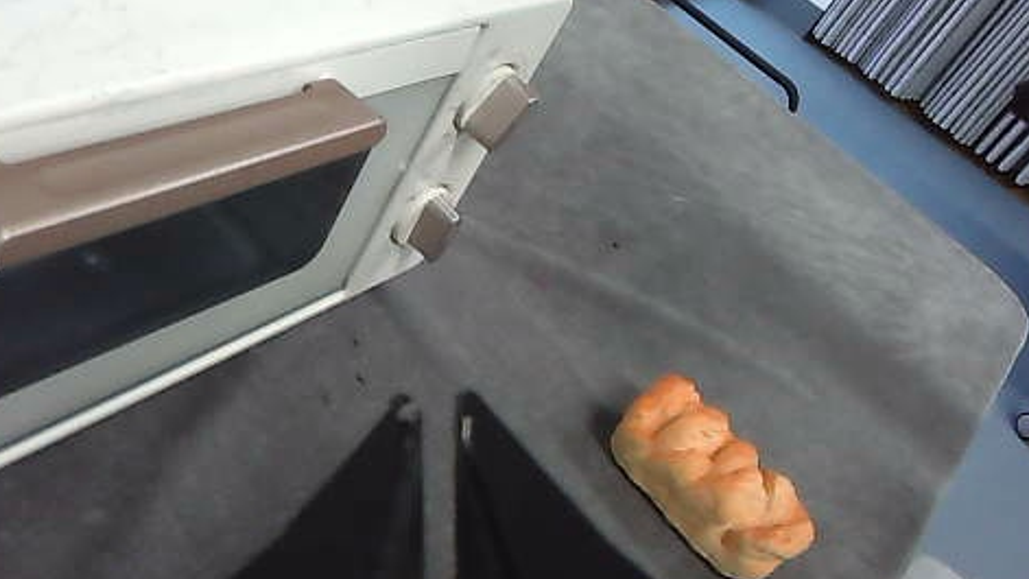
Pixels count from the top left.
Q: Not the length, the width: how wide is the bread at (713, 475)?
A. 0.056 m
B. 0.089 m
A: A
Q: How far does the camera sit from the bread at (713, 475)?
A. 0.477 m
B. 0.293 m
C. 0.180 m
A: A
